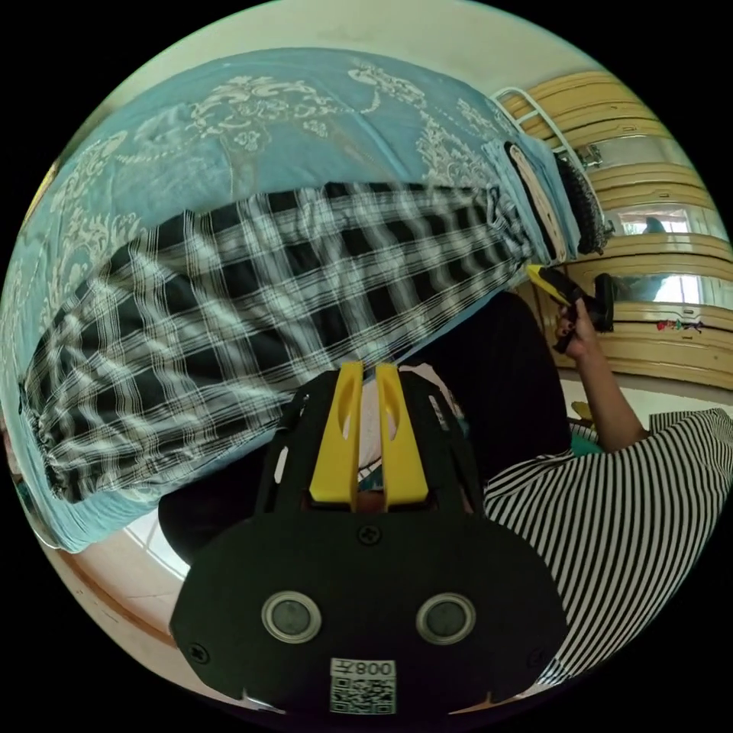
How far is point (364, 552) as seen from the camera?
0.043 meters

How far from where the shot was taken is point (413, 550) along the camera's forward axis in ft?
0.141
